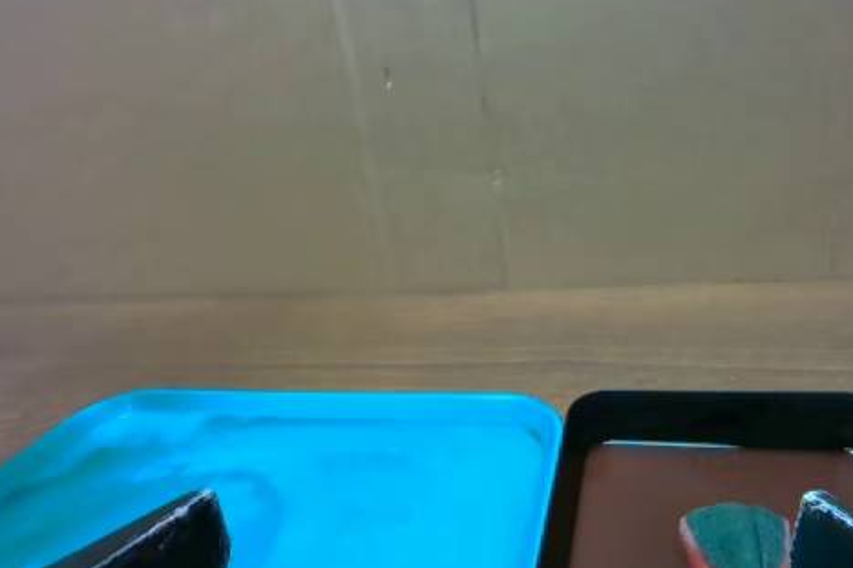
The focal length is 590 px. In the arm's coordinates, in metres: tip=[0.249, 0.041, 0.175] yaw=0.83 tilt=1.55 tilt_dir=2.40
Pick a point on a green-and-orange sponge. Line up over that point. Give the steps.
Green-and-orange sponge: pixel (742, 556)
Going straight down, the gripper lands: below the picture
Gap right in the picture ≈ 0.089 m
Gap up in the picture ≈ 0.126 m
Picture right, in the arm's axes = (cos(yaw), sin(yaw)) = (cos(0.83), sin(0.83)) = (0.675, 0.738)
Picture up, in the arm's axes = (-sin(yaw), cos(yaw)) = (-0.738, 0.675)
Move = gap right × picture right + gap up × picture up = 0.089 × (0.675, 0.738) + 0.126 × (-0.738, 0.675) = (-0.033, 0.151) m
New position = tip + move = (0.249, 0.041) + (-0.033, 0.151) = (0.216, 0.192) m
Distance to move = √((-0.033)² + 0.151²) = 0.155 m
Lined up before moving (within 0.02 m)? 0.155 ≥ 0.02, so no
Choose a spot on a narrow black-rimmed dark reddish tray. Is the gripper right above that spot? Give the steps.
Narrow black-rimmed dark reddish tray: pixel (638, 510)
Going straight down, the gripper lands: below the picture
Gap right in the picture ≈ 0.051 m
Gap up in the picture ≈ 0.181 m
Picture right, in the arm's axes = (cos(yaw), sin(yaw)) = (cos(0.83), sin(0.83)) = (0.675, 0.738)
Picture up, in the arm's axes = (-sin(yaw), cos(yaw)) = (-0.738, 0.675)
Move = gap right × picture right + gap up × picture up = 0.051 × (0.675, 0.738) + 0.181 × (-0.738, 0.675) = (-0.099, 0.160) m
New position = tip + move = (0.249, 0.041) + (-0.099, 0.160) = (0.150, 0.201) m
Distance to move = √((-0.099)² + 0.160²) = 0.188 m
Lined up (within 0.02 m)? 0.188 ≥ 0.02, so no
